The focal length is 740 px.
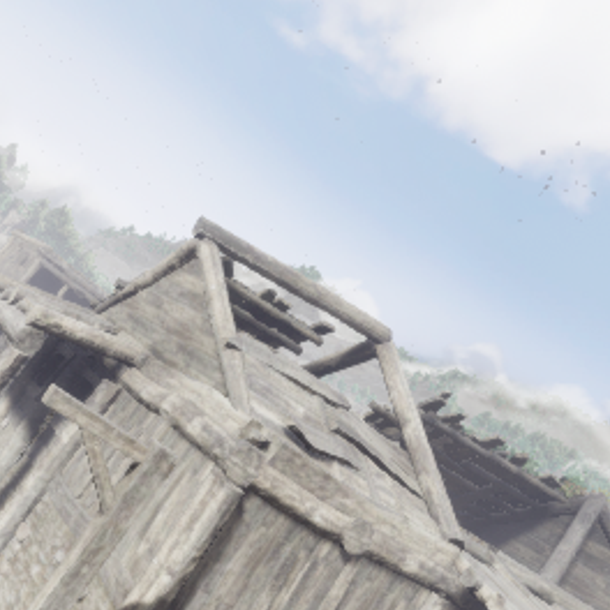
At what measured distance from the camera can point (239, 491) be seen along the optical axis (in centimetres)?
1017

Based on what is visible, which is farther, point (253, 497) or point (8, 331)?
point (8, 331)

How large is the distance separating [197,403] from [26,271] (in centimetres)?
3574

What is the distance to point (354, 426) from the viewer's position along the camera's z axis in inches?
509

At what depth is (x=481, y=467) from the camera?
21351 mm

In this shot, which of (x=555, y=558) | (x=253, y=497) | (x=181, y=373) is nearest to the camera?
(x=253, y=497)

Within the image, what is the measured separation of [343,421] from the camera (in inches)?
497

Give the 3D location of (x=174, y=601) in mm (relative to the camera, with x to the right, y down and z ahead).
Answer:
(-1881, 4232, 10106)

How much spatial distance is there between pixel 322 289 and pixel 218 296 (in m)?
3.32

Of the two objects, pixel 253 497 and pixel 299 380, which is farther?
pixel 299 380

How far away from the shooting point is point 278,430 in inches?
441

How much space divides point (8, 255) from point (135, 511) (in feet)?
131

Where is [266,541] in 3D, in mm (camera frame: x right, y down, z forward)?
(-617, 3530, 10827)

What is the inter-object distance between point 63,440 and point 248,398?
463 cm

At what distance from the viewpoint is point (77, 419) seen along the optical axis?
23.2 feet

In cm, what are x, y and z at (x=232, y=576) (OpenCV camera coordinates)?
(-111, 399, 1057)

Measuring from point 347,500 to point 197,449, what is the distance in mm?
2459

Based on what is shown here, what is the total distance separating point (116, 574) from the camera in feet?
33.8

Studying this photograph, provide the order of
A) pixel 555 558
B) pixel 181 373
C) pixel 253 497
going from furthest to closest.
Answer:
1. pixel 555 558
2. pixel 181 373
3. pixel 253 497

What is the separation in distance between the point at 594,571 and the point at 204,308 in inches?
550

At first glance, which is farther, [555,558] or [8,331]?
[555,558]

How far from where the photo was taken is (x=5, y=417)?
1727cm

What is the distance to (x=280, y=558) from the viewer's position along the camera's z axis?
11004mm
